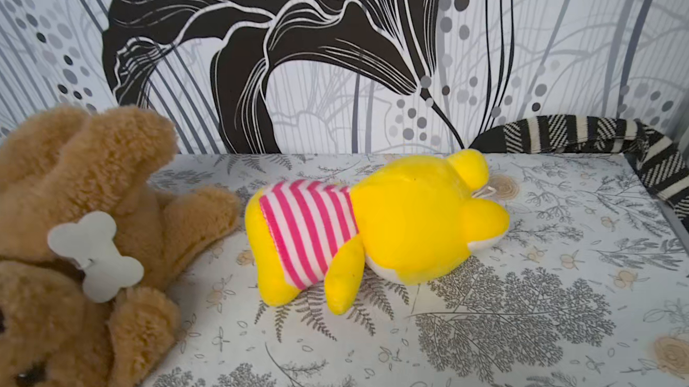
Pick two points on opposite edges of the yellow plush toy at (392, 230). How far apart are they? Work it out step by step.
True size: about 18.7 cm
Endpoints: (255, 258), (504, 209)
Apparent size = sqrt((504 - 255)^2 + (258 - 209)^2) = 254 px
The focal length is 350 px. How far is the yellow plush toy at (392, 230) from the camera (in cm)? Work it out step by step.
Distance = focal length * true size / apparent size = 350 * 18.7 / 254 = 25.8 cm
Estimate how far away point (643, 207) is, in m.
0.350
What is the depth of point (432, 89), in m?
0.396
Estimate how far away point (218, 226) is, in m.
0.320
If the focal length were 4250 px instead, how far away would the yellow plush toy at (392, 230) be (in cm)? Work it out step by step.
Distance = focal length * true size / apparent size = 4250 * 18.7 / 254 = 312.9 cm
